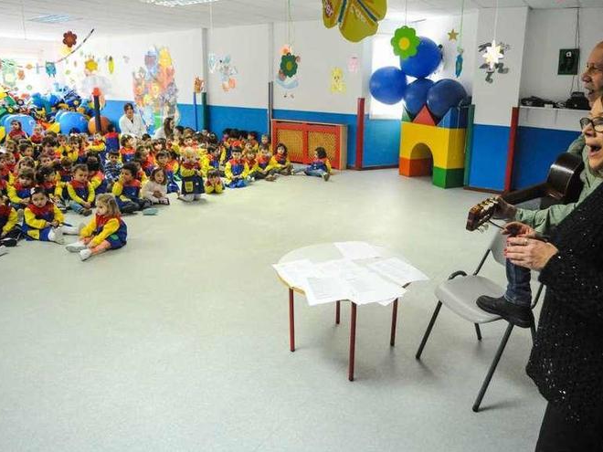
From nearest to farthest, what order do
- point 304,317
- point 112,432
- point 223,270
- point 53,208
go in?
point 112,432 < point 304,317 < point 223,270 < point 53,208

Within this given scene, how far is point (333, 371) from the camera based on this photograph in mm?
2488

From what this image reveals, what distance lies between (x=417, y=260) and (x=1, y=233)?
3.88 meters

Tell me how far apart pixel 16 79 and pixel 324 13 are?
54.2 feet

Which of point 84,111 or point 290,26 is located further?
point 84,111

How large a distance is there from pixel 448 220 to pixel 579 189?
255 centimetres

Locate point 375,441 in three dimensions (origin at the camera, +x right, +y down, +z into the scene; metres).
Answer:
(0.32, 0.92, 1.98)

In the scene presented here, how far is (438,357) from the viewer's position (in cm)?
261

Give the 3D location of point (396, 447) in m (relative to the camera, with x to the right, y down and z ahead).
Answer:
(0.40, 0.94, 1.94)

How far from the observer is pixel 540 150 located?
6490 mm

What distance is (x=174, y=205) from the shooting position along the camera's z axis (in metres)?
6.00

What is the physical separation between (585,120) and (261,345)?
208 centimetres

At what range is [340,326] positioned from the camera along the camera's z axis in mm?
2968

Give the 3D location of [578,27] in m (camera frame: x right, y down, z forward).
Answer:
(3.69, -2.64, 5.93)

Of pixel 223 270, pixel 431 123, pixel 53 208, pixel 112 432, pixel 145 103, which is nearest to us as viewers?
pixel 112 432

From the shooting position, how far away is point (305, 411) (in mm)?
2173

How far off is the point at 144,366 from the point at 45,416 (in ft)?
1.62

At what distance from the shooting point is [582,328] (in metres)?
1.02

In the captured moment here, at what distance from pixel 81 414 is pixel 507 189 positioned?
249 inches

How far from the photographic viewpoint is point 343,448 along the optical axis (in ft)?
6.38

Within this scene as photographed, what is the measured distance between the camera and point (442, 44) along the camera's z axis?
7726 mm

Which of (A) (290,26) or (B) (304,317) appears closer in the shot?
(B) (304,317)

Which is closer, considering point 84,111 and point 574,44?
point 574,44
